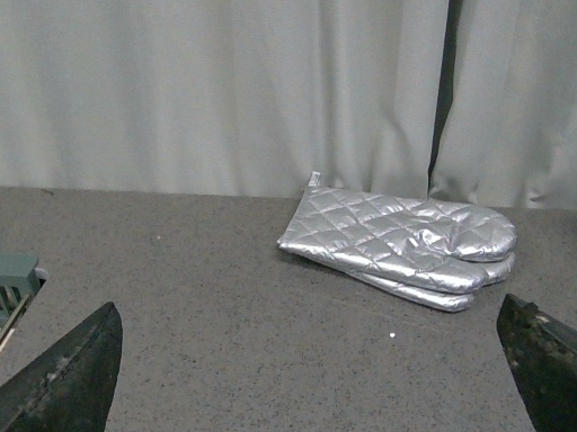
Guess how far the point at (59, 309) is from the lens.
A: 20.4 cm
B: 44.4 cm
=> B
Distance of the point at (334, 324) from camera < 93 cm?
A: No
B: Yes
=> B
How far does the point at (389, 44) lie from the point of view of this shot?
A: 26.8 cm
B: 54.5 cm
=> B
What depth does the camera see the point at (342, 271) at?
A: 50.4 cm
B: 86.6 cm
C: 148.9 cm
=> A
